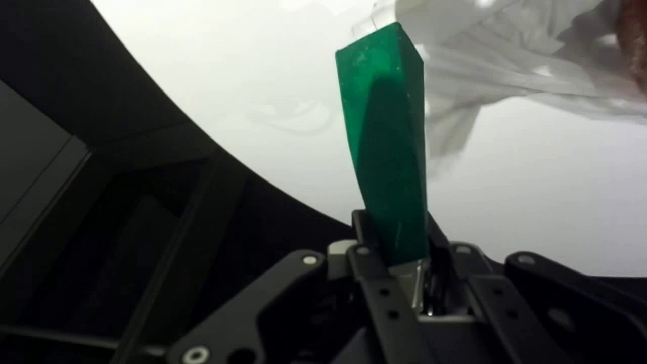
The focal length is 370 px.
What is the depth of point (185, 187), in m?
2.23
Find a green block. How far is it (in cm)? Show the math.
Pixel: (380, 61)
Edge pixels: (375, 32), (408, 261)
Size in the image = sqrt((408 - 375)**2 + (261 - 32)**2) = 231 px
Physical size ~ 8.8 cm
Depth = focal length * physical size / size in the image = 370 * 8.8 / 231 = 14.1 cm
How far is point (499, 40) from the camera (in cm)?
31.4
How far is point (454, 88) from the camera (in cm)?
36.4
